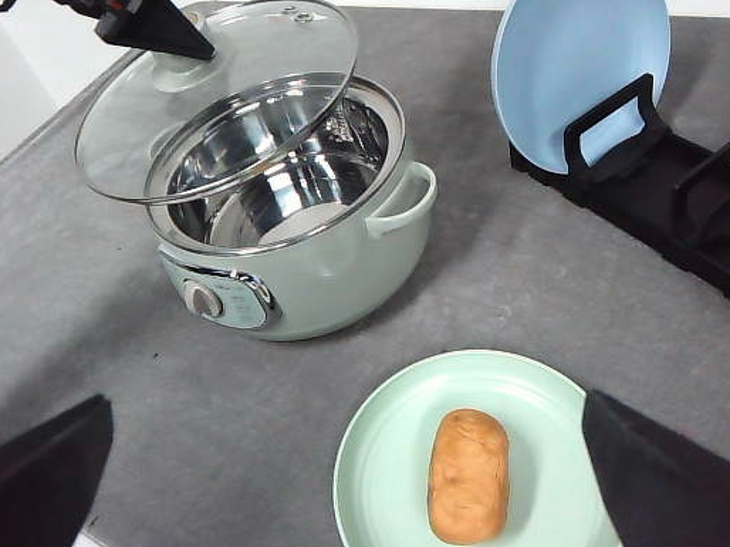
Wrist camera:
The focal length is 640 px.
Q1. Suppose the arm on whichever side of the frame is closer handles the blue plate located at (585,26). Is that the right-side arm?
A1. yes

Q2. With 12 o'clock as straight ahead, which is closer to the direction of the blue plate located at (585,26) for a viewer at the camera looking where it looks: 3 o'clock or 9 o'clock?
A2. 3 o'clock

Q3. Scanning sideways across the image, starting from which edge, right or left, would the black rack located at (712,212) turn up later?
A3. left

Q4. If this image were split down the middle into two tiles, which tile would hold the part of the black rack located at (712,212), right or left?
A4. right

